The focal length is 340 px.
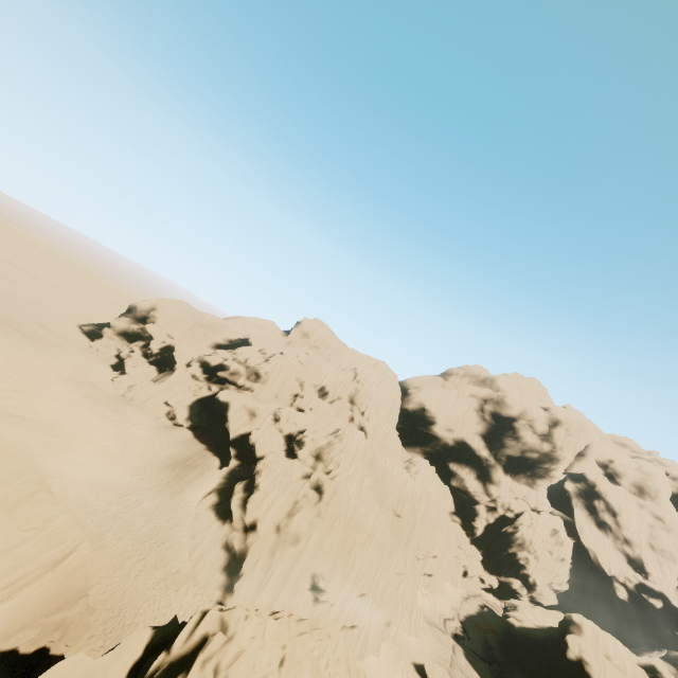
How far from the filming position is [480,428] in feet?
252

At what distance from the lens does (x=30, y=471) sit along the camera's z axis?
1898 centimetres

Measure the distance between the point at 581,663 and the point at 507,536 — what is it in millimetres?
26394

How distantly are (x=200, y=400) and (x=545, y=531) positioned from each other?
6709 centimetres

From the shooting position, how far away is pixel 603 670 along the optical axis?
35.8 meters

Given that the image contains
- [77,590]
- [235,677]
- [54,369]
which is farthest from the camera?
[54,369]

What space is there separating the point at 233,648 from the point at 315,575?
68.0ft

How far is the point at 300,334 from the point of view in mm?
71250

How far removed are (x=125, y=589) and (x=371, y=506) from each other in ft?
70.5

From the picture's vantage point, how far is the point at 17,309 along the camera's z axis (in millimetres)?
61156

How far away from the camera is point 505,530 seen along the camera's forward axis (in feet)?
206

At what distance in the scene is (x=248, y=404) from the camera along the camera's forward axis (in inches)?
1882

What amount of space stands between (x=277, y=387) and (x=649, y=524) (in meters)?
84.6

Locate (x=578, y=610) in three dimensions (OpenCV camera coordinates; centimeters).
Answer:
(4552, 5155, 6431)

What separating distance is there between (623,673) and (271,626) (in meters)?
48.0

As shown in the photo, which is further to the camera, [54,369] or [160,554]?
[54,369]

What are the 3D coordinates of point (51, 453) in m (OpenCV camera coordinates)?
(-23.12, 9.24, 27.25)

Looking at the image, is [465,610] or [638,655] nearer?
[465,610]

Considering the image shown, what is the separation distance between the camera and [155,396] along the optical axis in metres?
50.2

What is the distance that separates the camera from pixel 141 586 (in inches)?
904

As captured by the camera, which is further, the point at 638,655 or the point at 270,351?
the point at 638,655

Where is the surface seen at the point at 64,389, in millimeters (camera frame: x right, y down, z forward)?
(-30081, 5506, 37094)

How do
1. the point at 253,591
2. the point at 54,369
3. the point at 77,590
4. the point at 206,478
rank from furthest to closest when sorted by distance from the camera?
the point at 54,369
the point at 206,478
the point at 253,591
the point at 77,590
